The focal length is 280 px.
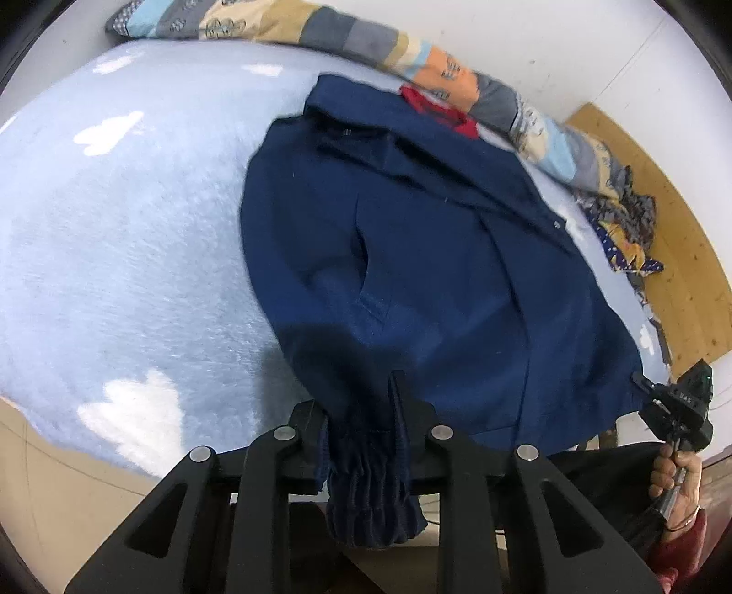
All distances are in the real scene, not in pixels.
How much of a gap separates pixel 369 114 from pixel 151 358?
0.31m

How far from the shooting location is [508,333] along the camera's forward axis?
225 millimetres

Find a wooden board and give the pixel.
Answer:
(676, 255)

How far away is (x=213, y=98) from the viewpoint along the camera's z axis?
24.9 cm

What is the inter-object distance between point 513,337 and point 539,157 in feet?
2.45

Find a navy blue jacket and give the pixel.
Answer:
[411, 238]

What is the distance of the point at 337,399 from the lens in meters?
0.11

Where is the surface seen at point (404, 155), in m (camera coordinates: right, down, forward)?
(0.042, -0.161, 0.269)

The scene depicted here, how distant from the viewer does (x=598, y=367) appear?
0.29m

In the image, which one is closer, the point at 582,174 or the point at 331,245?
the point at 331,245

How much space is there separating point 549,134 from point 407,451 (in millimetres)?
986

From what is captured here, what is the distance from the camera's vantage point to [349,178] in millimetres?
232

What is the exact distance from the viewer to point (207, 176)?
7.38 inches

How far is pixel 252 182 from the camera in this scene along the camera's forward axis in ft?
0.58

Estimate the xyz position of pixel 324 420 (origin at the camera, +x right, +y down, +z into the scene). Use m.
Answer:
(-0.014, 0.039, 0.092)

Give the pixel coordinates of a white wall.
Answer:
(571, 46)

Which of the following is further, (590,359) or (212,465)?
(590,359)

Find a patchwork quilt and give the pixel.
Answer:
[320,32]

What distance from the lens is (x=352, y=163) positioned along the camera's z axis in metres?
0.25

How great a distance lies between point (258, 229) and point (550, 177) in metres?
0.94

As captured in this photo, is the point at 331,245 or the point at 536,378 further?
the point at 536,378
